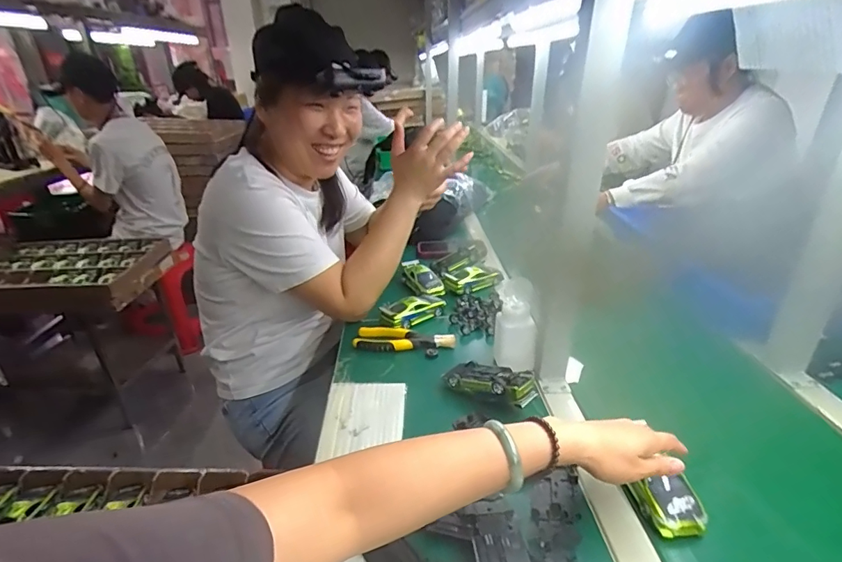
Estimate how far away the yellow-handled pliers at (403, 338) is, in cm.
79.4
